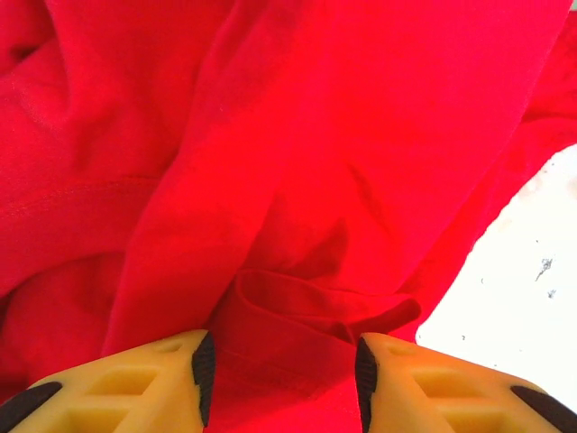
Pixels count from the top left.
> Determine whether the red cloth seen at (297, 162) is within 7.6 cm of the end-effector fingertips.
Yes.
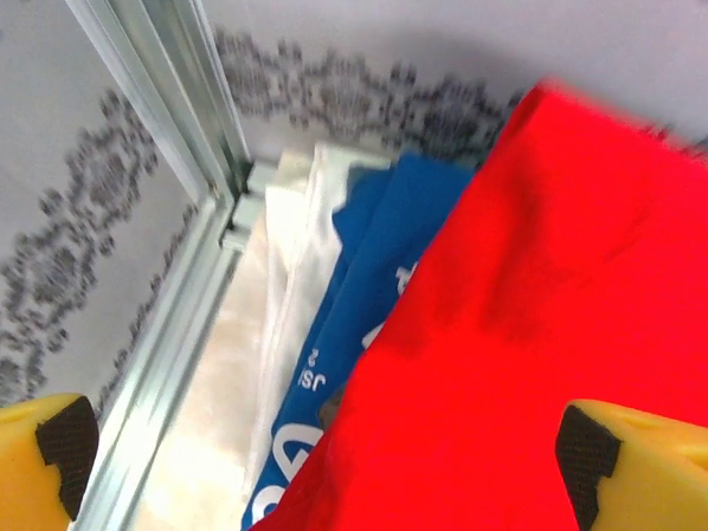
> Determine whether the white-blue t-shirt seen at (347, 283) is within 8 cm of the end-effector fingertips.
No.
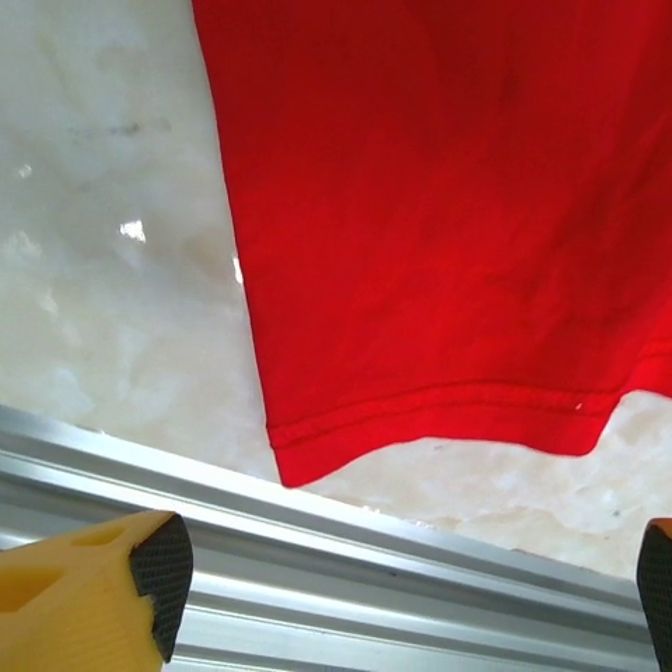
> Determine whether the aluminium rail seen at (321, 525) is within 6 cm of the end-effector fingertips.
No.
